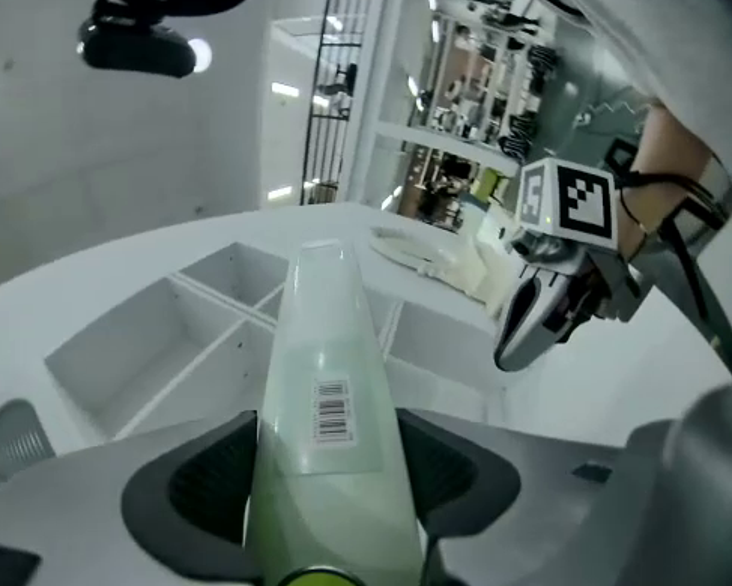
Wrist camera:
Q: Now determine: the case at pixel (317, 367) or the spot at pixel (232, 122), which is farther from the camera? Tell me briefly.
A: The spot at pixel (232, 122) is the more distant one.
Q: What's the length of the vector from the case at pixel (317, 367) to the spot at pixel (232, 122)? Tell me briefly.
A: Close to 5.4 m.
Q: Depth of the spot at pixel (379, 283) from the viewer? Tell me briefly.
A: 1.2 m from the camera.
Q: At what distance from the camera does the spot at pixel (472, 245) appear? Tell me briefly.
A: That's 1.6 m.
